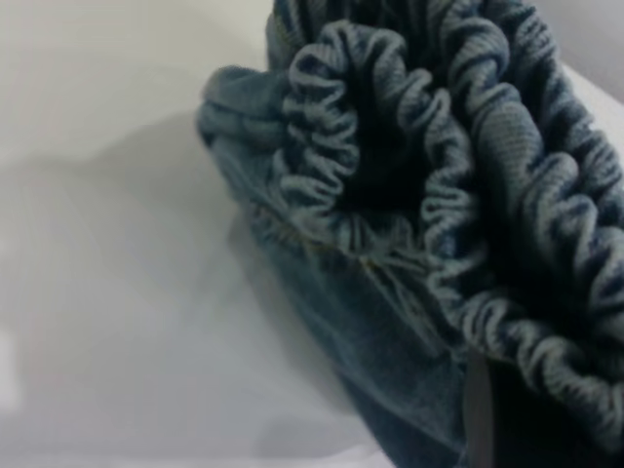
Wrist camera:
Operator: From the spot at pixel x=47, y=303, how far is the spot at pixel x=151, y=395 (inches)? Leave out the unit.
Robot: 2.7
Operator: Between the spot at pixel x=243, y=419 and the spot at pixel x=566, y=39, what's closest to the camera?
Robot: spot at pixel x=243, y=419
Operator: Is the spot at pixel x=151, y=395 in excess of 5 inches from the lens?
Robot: Yes.
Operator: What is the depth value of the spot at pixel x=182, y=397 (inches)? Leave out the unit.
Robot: 12.5
